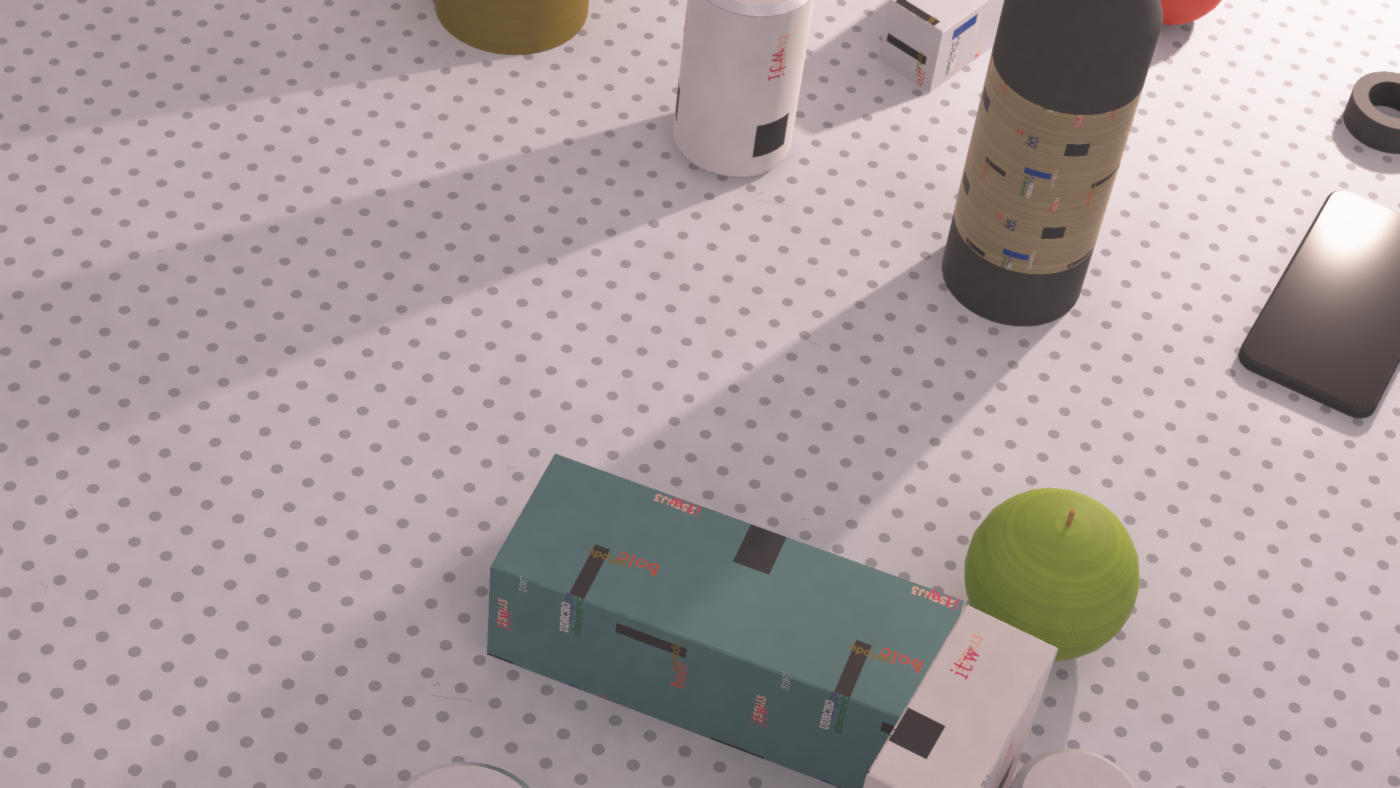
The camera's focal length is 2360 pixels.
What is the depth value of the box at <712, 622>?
102 centimeters.
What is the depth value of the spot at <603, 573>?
103 centimeters.
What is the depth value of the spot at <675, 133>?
130 centimeters.
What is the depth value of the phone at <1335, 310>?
126 centimeters.
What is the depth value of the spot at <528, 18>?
133 centimeters.
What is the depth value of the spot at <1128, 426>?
120 centimeters.
